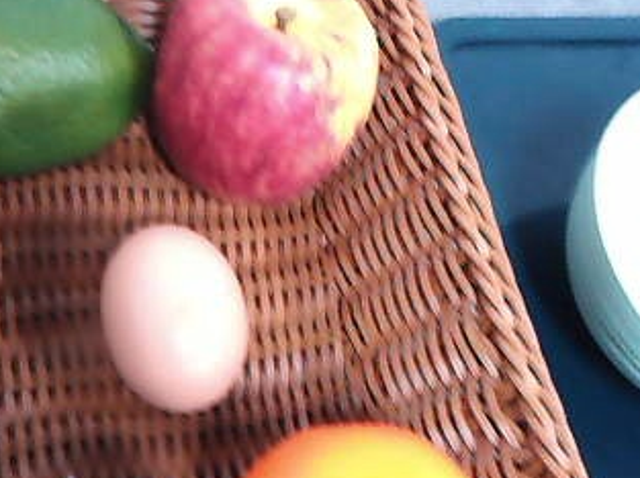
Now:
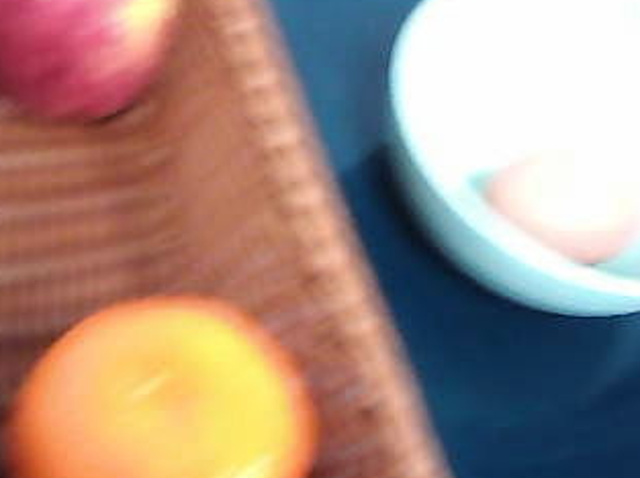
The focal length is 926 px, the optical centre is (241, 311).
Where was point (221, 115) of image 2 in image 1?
[411, 216]
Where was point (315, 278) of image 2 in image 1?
[514, 404]
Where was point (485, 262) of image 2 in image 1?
out of view
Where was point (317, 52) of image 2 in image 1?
[475, 131]
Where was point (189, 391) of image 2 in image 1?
out of view
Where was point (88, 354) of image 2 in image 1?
out of view
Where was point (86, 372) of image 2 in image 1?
out of view
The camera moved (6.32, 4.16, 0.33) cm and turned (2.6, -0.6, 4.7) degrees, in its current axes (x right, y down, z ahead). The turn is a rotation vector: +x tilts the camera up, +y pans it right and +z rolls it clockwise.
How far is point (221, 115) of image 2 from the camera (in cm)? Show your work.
In image 1: (411, 216)
Lens distortion: small
Without the rotation = (411, 216) rotated by (-2.6, 0.6, -4.7) degrees = (414, 244)
Disparity in x = 414 - 221 = 193 px
Pixels from centre = 414 - 241 = 173 px
Depth = (focal length * move right - pixels from centre * move ahead) / disparity = (926 * 6.32 - 173 * 0.33) / 193 = (5852.32 - 57.09) / 193 = 5795.23 / 193 = 30.0 cm
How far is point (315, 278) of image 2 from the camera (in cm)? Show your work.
In image 1: (514, 404)
Lens distortion: small
Without the rotation = (514, 404) rotated by (-2.6, 0.6, -4.7) degrees = (534, 424)
Disparity in x = 534 - 315 = 219 px
Pixels from centre = 534 - 241 = 293 px
Depth = (focal length * move right - pixels from centre * move ahead) / disparity = (926 * 6.32 - 293 * 0.33) / 219 = (5852.32 - 96.69) / 219 = 5755.63 / 219 = 26.3 cm
